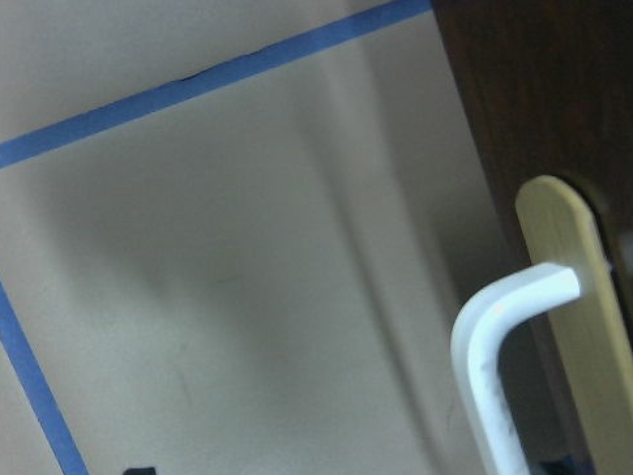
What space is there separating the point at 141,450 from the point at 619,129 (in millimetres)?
242

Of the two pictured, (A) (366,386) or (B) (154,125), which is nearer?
(B) (154,125)

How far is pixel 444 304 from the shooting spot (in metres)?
0.30

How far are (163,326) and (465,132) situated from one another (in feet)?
0.56

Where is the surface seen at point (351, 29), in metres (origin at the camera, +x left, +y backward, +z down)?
(-0.016, -0.280, -0.094)

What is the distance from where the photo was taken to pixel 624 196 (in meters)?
0.16

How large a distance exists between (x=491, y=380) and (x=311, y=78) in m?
0.16

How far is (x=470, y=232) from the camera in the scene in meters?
0.30

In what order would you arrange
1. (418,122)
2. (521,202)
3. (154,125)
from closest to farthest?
1. (521,202)
2. (154,125)
3. (418,122)

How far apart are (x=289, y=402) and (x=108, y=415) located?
8.5cm

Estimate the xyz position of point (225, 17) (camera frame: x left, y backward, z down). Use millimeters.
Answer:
(40, -269, -96)

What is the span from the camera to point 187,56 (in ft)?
0.88

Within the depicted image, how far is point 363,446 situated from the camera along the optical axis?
30.6cm

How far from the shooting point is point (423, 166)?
294 mm

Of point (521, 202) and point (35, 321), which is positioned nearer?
point (521, 202)

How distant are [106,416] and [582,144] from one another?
0.23 meters

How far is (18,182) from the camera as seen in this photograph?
0.858ft

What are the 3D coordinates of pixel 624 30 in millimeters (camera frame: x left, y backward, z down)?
(-71, -144, -48)

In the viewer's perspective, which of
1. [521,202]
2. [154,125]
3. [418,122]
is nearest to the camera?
[521,202]

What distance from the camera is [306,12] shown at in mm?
275

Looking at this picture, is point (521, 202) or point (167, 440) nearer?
point (521, 202)

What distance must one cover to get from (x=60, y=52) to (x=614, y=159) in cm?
21.8

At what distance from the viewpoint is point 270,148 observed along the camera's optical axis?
0.918 ft
